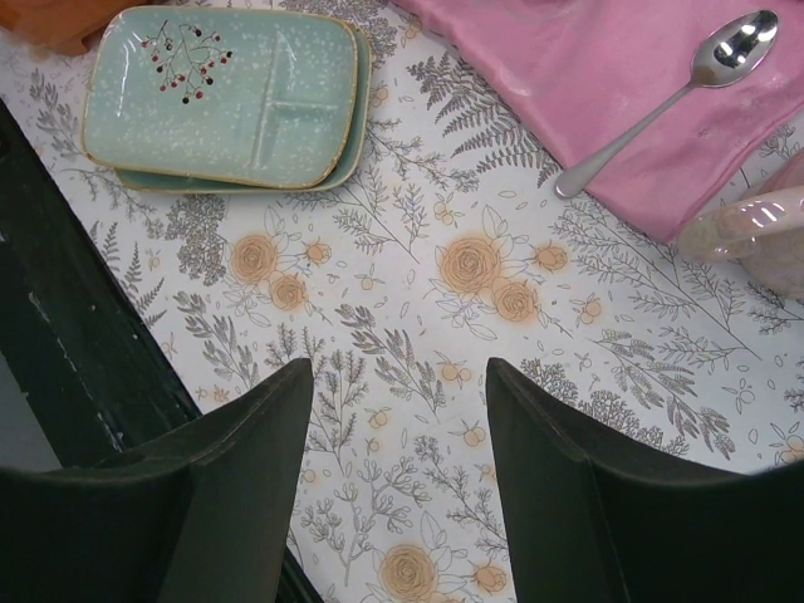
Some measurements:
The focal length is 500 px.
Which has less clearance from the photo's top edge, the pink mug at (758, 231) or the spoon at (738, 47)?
the spoon

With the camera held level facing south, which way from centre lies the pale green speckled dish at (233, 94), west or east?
east

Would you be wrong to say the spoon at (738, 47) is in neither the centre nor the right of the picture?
yes

